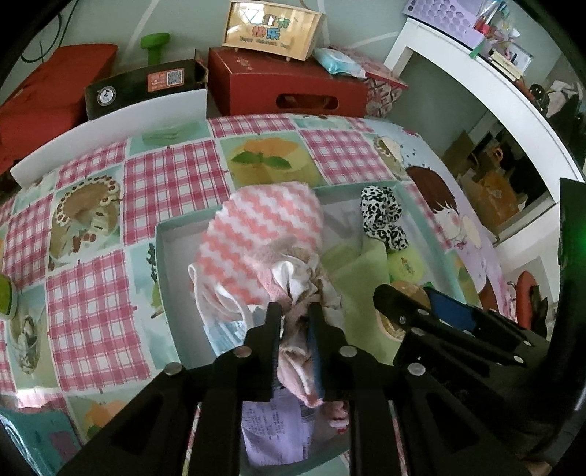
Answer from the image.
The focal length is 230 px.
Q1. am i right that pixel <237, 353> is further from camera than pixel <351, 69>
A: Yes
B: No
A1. B

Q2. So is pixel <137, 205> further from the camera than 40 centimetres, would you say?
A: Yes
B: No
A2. B

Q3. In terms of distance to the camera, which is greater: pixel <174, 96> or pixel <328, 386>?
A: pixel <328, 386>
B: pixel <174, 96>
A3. B

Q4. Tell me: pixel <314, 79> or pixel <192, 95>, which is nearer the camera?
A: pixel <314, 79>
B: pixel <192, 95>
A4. B

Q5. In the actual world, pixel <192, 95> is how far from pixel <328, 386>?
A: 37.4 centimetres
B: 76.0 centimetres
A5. A

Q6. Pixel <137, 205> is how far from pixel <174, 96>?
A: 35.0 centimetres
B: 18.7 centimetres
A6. B

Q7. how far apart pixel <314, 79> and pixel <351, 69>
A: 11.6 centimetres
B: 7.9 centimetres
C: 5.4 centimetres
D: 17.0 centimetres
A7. A

